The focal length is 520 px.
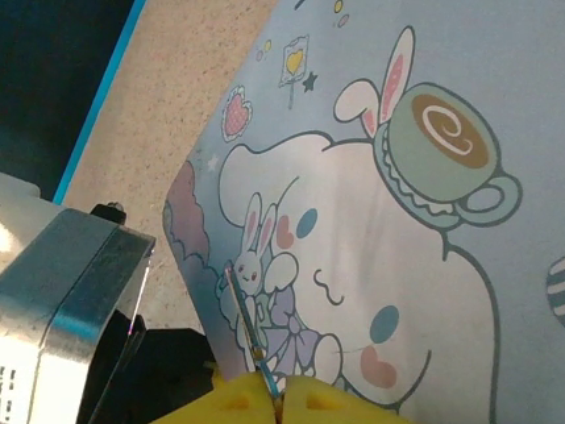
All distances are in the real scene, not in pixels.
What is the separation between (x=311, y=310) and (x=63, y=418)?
0.058 metres

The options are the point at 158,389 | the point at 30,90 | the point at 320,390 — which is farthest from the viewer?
the point at 30,90

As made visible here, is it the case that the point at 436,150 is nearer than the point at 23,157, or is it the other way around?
the point at 436,150

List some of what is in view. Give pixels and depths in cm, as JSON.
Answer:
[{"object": "key", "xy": [248, 333], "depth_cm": 12.5}, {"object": "tin", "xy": [482, 116], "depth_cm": 9.5}]

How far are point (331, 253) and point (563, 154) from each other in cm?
5.1

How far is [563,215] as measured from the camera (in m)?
0.079

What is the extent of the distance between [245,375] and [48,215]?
68 mm

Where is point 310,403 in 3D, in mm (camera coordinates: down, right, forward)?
(30, 4, 81)

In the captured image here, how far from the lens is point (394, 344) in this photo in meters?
0.096

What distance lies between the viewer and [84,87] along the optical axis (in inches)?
24.51

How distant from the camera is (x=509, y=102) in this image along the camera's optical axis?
92 millimetres

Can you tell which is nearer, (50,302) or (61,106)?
(50,302)

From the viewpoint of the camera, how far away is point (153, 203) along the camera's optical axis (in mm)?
380

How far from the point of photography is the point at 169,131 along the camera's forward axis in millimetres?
397

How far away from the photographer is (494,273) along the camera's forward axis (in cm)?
8.5

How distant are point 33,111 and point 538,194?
628mm

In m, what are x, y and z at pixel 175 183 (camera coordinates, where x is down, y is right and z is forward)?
(-0.010, -0.039, 0.186)

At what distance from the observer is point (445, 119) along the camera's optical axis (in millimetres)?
101
